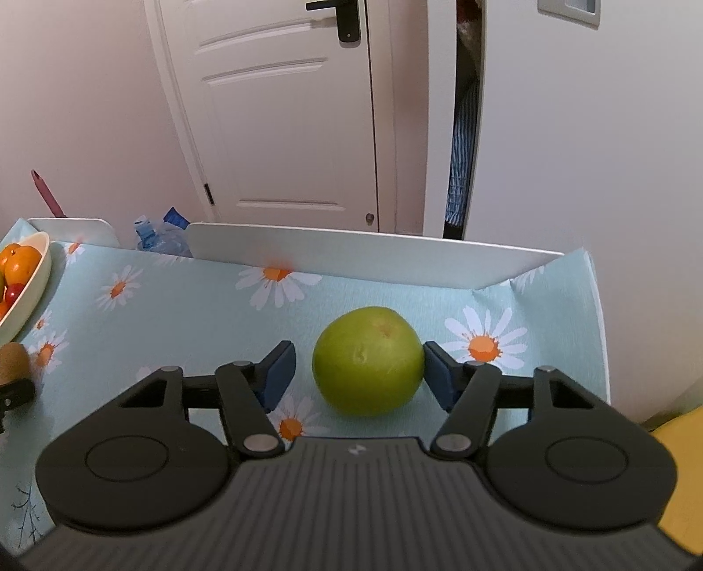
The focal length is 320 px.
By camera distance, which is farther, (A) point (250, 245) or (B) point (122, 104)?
(B) point (122, 104)

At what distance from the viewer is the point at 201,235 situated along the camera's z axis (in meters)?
0.234

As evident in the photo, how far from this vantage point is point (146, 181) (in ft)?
3.502

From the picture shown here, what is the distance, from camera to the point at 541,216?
0.239 metres

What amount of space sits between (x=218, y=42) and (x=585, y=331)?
1267 mm

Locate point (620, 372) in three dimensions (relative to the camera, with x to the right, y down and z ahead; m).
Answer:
(0.411, 0.160, 0.365)

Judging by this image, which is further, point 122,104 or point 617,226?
point 122,104

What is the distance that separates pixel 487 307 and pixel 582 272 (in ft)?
0.224

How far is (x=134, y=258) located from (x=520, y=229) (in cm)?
35.3

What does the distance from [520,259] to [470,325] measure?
0.051 meters

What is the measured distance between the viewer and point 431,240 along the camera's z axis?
191mm

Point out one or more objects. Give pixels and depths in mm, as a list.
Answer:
- green round fruit (367, 360): 133 mm

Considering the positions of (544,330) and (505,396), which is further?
(544,330)

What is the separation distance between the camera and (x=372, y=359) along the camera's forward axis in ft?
0.436

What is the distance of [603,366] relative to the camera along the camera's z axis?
0.350 ft

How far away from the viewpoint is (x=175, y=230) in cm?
94.4

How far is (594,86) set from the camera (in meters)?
0.154

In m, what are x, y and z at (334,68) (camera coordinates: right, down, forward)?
(-0.066, -0.639, 0.898)
